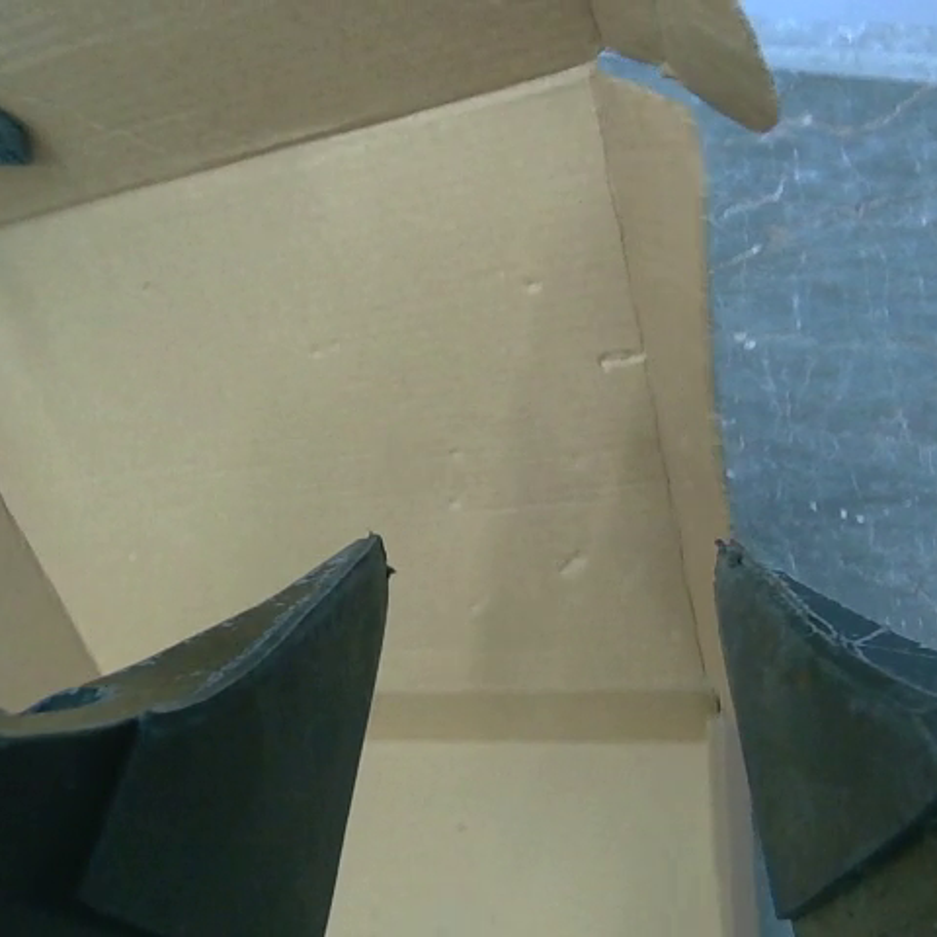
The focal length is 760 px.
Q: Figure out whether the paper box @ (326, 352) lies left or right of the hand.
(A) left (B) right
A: (A)
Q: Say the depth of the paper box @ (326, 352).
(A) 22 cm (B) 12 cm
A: (A)
